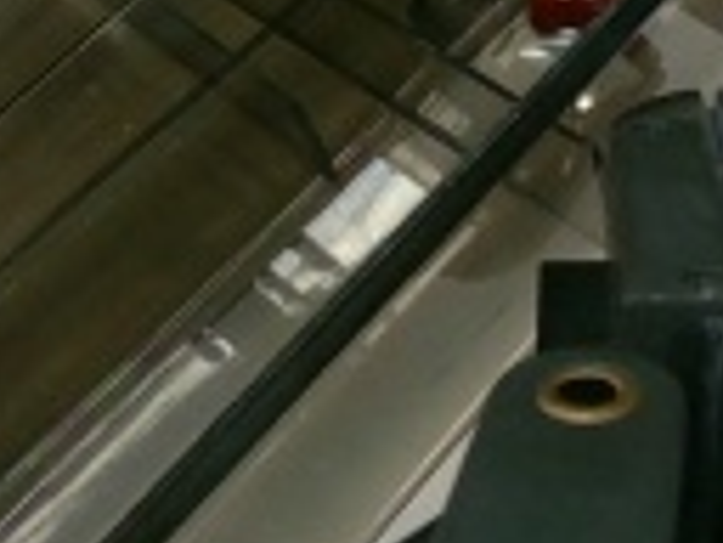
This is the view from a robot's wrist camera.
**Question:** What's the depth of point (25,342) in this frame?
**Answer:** 0.163 meters.

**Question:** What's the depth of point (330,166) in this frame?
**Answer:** 0.164 meters.

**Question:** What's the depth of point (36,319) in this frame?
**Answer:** 0.164 meters.

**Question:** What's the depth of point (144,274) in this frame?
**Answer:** 0.165 meters.

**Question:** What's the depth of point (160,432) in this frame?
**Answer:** 0.157 meters.

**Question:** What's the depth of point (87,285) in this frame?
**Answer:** 0.165 meters.

